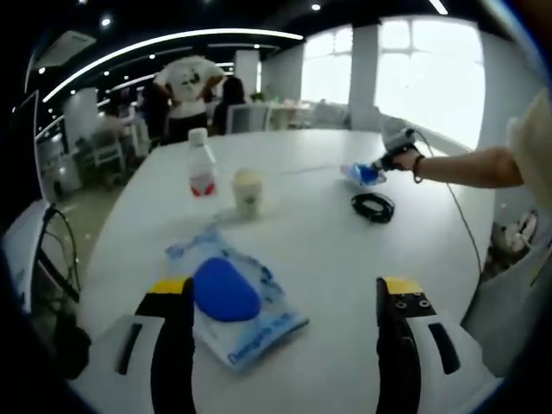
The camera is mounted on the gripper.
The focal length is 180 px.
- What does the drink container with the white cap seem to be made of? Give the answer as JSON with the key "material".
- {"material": "plastic"}
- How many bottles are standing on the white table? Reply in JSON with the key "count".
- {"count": 1}
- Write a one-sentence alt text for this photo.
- A gripper's two jaws reach over a white table toward a blue object on a packet, with people and bright windows in the room beyond.
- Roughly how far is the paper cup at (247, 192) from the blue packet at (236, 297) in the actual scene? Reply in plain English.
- The blue packet at (236, 297) lies at a distance from the paper cup at (247, 192) of about 180 mm.
